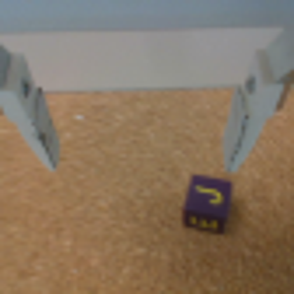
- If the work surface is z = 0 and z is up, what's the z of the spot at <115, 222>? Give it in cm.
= 0.0
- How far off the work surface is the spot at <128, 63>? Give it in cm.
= 3.6
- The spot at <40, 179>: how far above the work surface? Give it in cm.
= 0.0
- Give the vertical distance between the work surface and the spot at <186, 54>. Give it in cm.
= 4.6
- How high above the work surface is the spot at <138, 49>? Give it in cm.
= 5.4
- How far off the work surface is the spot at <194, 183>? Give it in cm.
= 3.4
